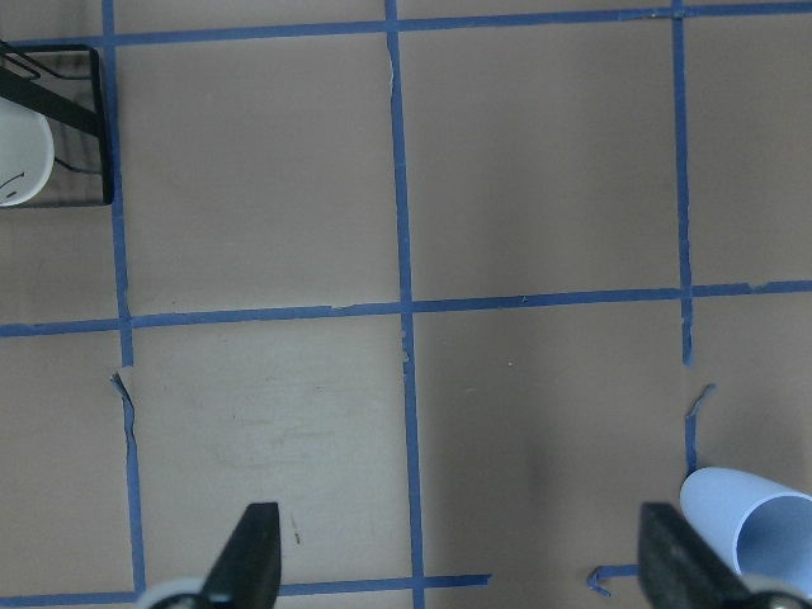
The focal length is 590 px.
Is the cup at pixel column 759, row 546 within a radius of 690 mm around the gripper fingertips? yes
